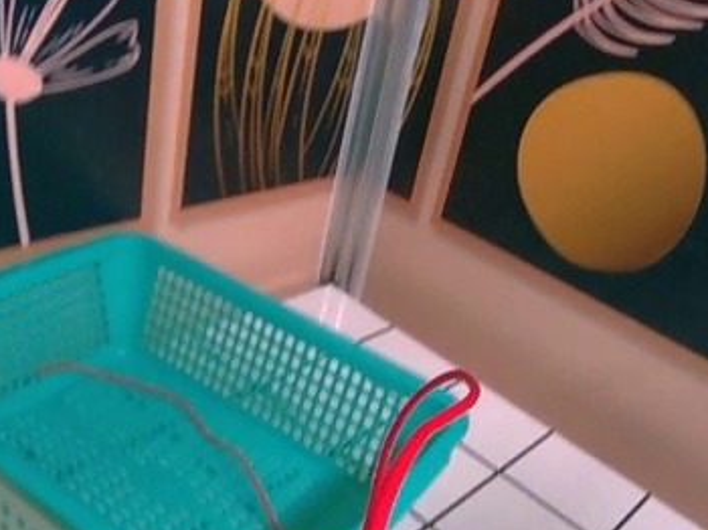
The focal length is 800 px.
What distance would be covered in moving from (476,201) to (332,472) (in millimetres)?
333

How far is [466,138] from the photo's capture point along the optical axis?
2.659 feet

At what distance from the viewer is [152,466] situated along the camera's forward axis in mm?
597

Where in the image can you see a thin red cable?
[403,448]

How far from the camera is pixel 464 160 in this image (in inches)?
32.20

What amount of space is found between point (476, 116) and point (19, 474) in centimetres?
54.3

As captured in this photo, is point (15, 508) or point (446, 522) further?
point (446, 522)

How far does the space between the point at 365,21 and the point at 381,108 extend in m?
0.09

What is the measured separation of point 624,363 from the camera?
744 mm

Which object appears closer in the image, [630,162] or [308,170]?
[630,162]

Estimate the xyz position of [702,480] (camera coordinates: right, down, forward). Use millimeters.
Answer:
(314, 194, 711)

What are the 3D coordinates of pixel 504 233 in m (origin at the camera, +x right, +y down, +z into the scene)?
(0.151, -0.031, 0.804)

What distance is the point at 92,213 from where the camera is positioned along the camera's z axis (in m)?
0.67

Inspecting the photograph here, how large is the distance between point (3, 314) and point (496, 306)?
0.47 metres

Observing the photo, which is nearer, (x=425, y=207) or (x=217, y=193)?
(x=217, y=193)

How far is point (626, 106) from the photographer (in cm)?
69.6

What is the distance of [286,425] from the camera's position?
0.65 metres

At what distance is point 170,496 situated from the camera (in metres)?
0.57
